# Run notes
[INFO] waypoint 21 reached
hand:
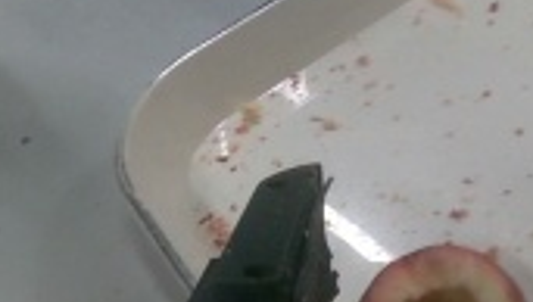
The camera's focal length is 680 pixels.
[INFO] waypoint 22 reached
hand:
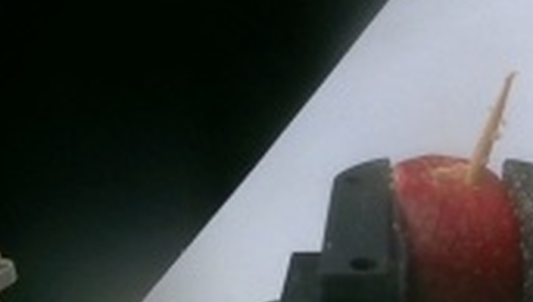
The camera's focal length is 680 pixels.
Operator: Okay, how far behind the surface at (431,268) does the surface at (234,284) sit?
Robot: 33.0 centimeters.
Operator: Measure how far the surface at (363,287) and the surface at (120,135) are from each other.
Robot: 106.9 centimeters.
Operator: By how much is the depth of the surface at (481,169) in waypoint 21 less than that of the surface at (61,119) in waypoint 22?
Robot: 96.8 centimeters.
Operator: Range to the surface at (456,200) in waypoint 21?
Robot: 13.1 centimeters.
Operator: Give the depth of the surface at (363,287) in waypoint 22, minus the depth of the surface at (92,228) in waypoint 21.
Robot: -8.6 centimeters.
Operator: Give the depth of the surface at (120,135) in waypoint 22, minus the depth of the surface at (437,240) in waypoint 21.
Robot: 99.2 centimeters.
